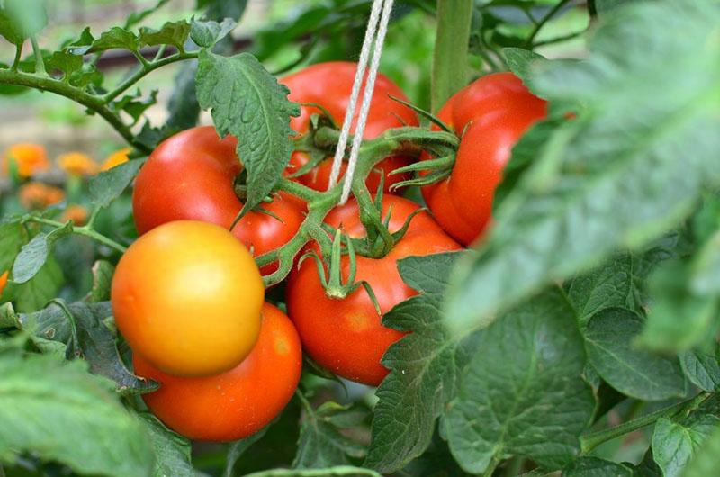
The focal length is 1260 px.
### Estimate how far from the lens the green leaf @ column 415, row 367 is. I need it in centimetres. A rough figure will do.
54

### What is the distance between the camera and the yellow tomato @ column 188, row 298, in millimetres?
484

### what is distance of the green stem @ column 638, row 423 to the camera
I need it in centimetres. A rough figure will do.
54

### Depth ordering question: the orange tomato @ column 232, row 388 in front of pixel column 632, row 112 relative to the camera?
No

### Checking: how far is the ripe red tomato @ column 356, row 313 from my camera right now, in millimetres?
559

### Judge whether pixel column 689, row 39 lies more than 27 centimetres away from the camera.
Yes

